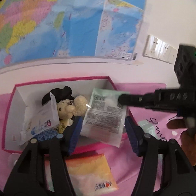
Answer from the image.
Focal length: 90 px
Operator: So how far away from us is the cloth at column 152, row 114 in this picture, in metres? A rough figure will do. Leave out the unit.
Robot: 0.32
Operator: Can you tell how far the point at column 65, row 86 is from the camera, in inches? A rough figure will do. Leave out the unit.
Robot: 9
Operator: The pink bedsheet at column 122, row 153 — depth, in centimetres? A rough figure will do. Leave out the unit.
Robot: 21
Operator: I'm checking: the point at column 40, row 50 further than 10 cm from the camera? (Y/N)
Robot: Y.
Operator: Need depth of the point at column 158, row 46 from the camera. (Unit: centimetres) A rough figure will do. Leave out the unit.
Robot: 26
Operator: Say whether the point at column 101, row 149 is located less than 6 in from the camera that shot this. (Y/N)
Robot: N.
